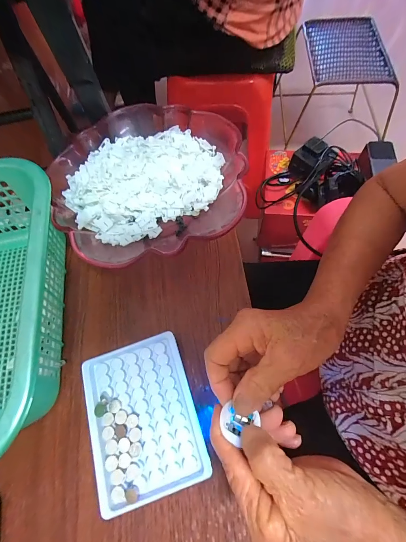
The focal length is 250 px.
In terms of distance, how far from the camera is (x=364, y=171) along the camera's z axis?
1.728 feet

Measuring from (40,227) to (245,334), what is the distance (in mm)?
213

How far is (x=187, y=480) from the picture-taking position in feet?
0.712

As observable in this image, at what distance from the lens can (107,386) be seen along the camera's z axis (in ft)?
0.837

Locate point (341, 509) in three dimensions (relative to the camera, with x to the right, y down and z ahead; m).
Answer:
(0.083, 0.143, 0.153)

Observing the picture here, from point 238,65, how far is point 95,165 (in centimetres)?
46.3

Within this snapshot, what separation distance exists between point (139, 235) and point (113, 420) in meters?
0.211

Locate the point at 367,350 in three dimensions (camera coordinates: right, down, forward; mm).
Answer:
(177, 86, 274)

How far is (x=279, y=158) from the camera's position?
62.5 cm

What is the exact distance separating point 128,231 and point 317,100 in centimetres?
125.7

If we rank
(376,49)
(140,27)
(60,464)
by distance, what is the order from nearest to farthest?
1. (60,464)
2. (140,27)
3. (376,49)

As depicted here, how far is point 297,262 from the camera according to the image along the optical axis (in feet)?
1.502

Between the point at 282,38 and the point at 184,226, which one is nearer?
the point at 184,226

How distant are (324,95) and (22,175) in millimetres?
1319

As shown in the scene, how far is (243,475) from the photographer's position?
0.173 meters

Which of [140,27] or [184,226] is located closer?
[184,226]

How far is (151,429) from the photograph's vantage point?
0.238m

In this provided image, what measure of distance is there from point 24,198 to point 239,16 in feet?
1.666

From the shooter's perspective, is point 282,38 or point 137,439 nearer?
point 137,439

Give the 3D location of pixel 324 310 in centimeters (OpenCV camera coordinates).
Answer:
(9.7, 3.2, 20.4)

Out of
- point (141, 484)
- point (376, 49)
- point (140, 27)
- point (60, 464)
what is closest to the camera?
point (141, 484)

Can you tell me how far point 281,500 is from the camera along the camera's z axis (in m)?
0.156

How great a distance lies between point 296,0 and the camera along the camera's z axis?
506 mm
